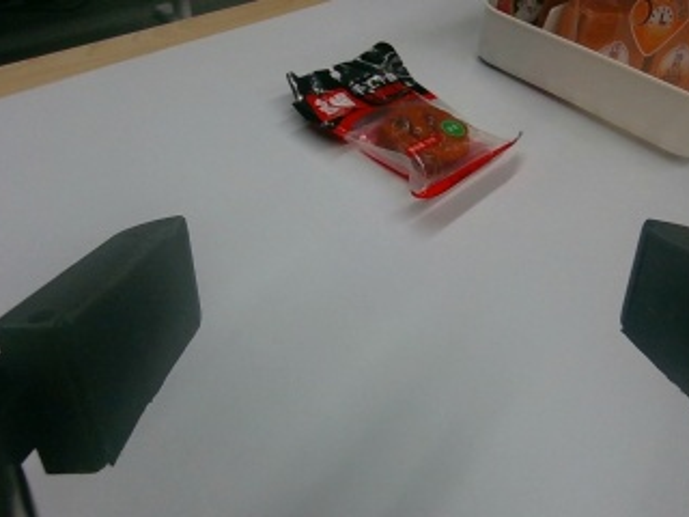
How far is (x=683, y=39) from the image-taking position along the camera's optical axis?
36.4 cm

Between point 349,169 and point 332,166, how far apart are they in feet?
0.038

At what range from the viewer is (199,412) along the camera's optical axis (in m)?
0.199

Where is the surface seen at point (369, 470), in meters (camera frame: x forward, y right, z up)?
(0.188, 0.010, -0.086)

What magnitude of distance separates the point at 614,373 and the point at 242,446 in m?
0.182

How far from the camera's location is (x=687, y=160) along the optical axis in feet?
1.174

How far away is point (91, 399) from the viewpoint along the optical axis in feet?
0.209

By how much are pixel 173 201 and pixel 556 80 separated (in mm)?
319

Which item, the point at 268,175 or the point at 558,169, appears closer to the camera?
the point at 268,175

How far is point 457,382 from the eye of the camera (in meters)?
0.216

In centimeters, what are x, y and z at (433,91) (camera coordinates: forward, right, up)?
(38.9, 7.6, 14.1)

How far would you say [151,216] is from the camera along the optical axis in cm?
26.9

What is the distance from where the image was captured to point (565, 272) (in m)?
0.267

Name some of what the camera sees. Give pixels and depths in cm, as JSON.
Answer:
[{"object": "packet", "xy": [405, 123], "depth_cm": 31.4}]

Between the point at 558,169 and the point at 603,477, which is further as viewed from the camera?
the point at 558,169

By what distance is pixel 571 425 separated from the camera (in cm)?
20.7

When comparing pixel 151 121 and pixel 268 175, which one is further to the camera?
pixel 151 121

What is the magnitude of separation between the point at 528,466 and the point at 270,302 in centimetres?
14.0
